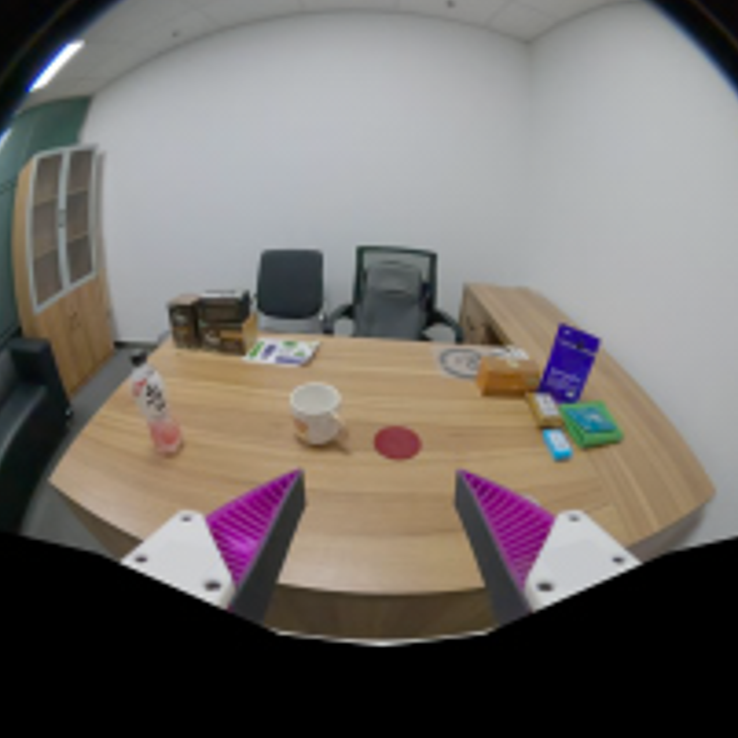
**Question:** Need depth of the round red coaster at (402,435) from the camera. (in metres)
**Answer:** The round red coaster at (402,435) has a depth from the camera of 0.624 metres.

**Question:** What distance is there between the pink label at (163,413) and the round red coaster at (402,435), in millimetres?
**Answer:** The distance separating the pink label at (163,413) and the round red coaster at (402,435) is roughly 455 millimetres.

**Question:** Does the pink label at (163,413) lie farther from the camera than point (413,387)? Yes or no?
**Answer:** No.

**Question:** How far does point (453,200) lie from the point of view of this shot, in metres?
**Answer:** The distance between the lens and point (453,200) is 1.694 metres.

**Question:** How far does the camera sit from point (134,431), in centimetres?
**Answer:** Point (134,431) has a depth from the camera of 55.0 centimetres.

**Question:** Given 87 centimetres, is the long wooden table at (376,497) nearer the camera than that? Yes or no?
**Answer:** Yes.

